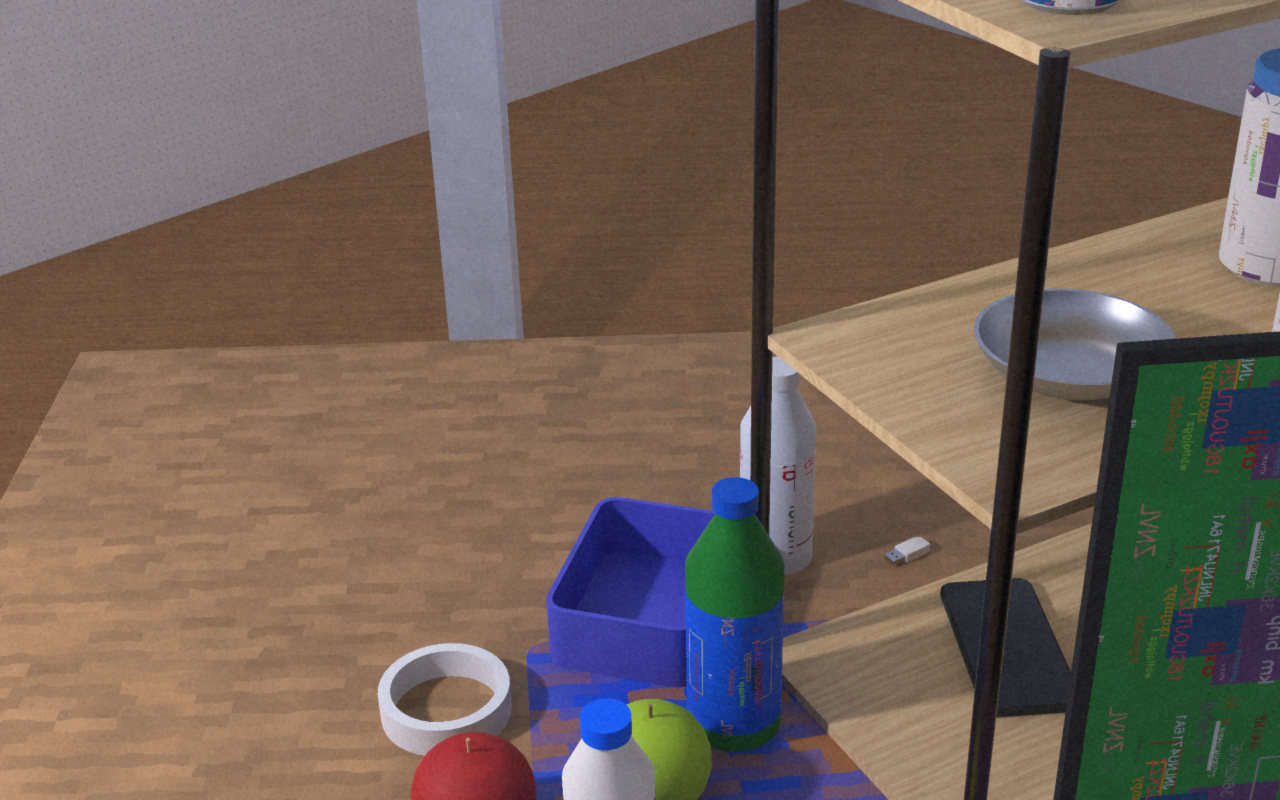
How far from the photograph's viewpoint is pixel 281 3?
3.390 m

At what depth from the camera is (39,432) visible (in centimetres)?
154.6

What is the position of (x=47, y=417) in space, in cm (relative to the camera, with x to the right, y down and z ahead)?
(-55.1, 1.6, 156.8)

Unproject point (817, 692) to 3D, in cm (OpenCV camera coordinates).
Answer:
(12.6, 20.8, 120.1)

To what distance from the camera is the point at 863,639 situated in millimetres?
1250

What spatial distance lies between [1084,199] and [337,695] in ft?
8.158

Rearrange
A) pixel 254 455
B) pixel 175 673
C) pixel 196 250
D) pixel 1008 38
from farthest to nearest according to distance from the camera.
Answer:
1. pixel 196 250
2. pixel 254 455
3. pixel 175 673
4. pixel 1008 38

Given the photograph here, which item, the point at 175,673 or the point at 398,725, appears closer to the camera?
the point at 398,725

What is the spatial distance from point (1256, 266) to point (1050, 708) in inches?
13.09

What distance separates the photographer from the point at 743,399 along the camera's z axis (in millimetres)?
1564

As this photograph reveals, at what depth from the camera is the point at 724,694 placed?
1.139 m

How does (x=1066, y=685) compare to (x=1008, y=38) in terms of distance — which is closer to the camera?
(x=1008, y=38)

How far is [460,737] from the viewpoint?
1081 mm

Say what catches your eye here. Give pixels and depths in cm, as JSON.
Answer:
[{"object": "bottle", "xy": [735, 623], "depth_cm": 110.6}]

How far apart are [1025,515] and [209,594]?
69.2cm

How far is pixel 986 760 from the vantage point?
0.996 metres

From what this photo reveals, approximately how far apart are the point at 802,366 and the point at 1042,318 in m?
0.159

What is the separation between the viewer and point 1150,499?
812 millimetres
